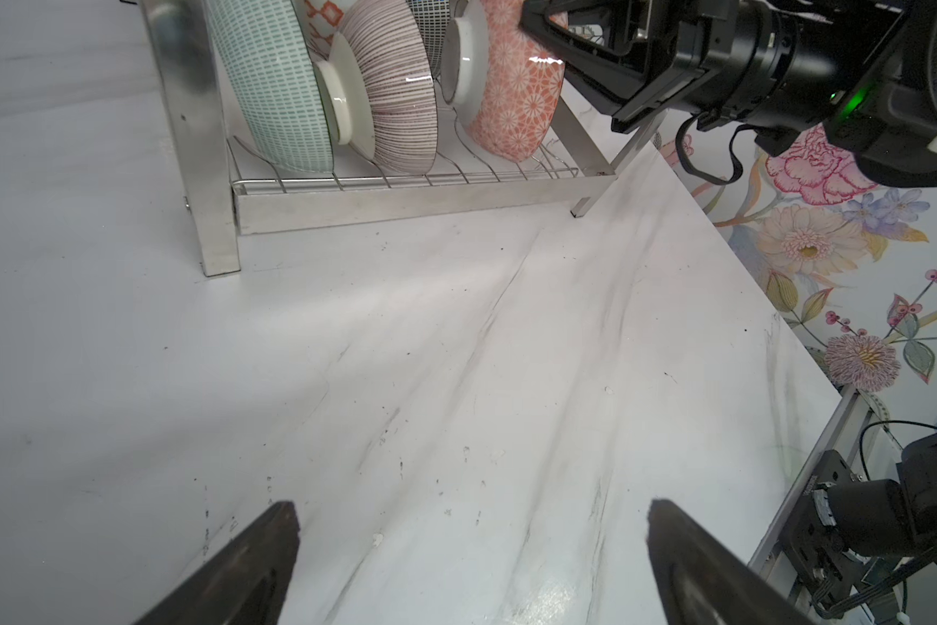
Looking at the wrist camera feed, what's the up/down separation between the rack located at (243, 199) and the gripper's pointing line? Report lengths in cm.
up 5.2 centimeters
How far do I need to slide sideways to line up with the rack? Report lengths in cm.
left 12.1 centimeters
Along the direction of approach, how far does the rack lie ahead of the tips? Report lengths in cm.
14.0 centimeters
